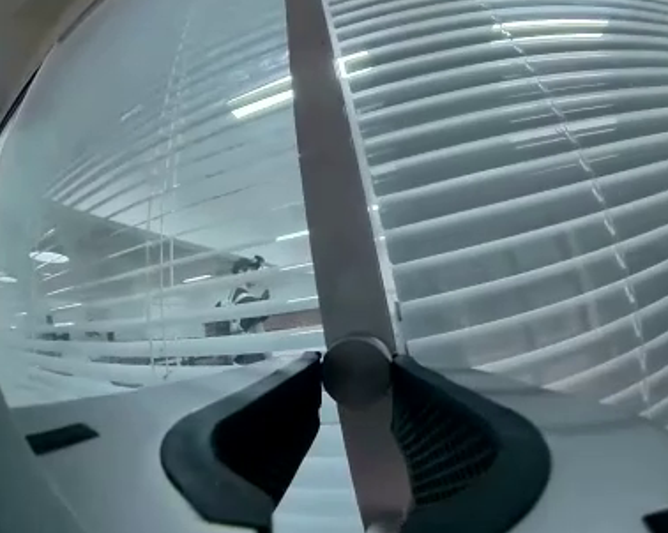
Using depth, how far is the spot at (x=308, y=112) from the round grey knob at (x=357, y=367) (cm)? Answer in JSON.
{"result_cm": 14.6}
Using depth, how far is the spot at (x=299, y=117) from the spot at (x=539, y=375) (cm)? Answer in JSON.
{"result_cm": 20.2}
Using depth, how far is the spot at (x=525, y=209) from the spot at (x=564, y=345) (cm)? Answer in JSON.
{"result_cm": 7.4}
